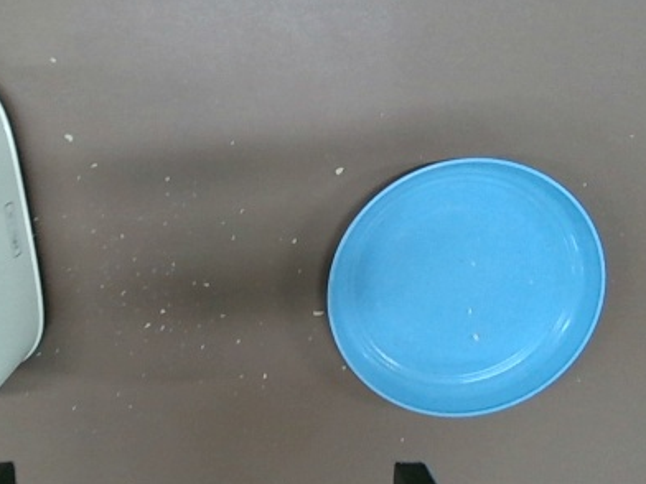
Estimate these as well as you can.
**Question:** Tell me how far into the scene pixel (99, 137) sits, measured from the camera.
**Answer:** about 44.4cm

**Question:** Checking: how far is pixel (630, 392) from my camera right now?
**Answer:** about 53.6cm

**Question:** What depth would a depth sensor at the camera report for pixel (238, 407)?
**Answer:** about 51.4cm

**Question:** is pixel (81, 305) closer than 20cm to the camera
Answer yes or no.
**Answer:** no

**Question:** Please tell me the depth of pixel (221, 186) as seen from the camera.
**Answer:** about 46.2cm

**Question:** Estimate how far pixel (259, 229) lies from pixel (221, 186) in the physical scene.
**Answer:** about 4.3cm

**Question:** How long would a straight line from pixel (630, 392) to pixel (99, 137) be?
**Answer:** about 45.6cm

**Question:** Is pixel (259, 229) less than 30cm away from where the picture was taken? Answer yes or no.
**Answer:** no

